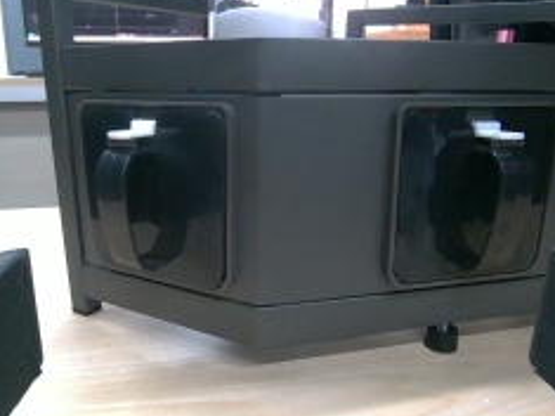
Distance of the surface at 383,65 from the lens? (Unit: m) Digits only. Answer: 0.154
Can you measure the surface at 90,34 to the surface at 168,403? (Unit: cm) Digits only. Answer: 190.3
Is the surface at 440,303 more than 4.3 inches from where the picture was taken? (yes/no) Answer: yes
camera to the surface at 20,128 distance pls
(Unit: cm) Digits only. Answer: 150.5
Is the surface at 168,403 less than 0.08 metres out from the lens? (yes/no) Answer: no
